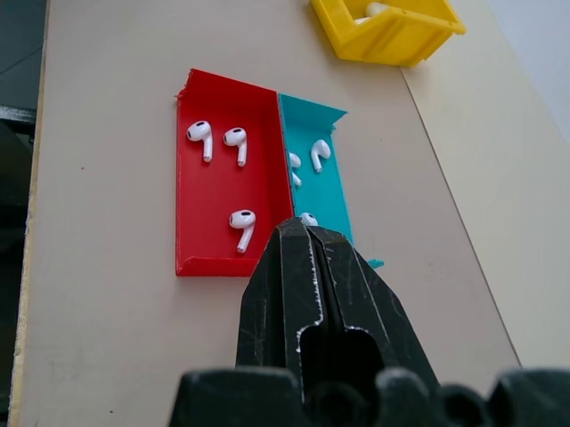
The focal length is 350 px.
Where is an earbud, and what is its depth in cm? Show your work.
Pixel: (242, 220)
Endpoints: (242, 210), (242, 253)
Size in pixels = 253 - 210 = 43 px
Physical size ~ 3.1 cm
Distance from the camera = focal length * physical size / size in pixels = 350 * 3.1 / 43 = 25.2 cm
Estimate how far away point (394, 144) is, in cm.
39.5
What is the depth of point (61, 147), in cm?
22.5
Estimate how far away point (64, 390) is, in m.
0.17
